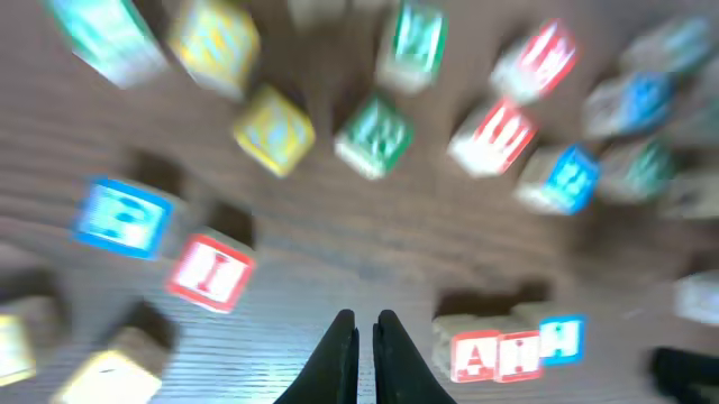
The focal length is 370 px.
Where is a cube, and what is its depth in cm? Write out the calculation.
Location: (375, 136)
Edge pixels: (351, 119), (398, 160)
Size in pixels = √((398 - 351)² + (160 - 119)²) = 62 px
True size ≈ 3.4 cm
Distance = focal length · true size / size in pixels = 370 · 3.4 / 62 = 20.3 cm
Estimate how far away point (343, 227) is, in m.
0.223
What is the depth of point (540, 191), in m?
0.229
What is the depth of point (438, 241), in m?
0.240
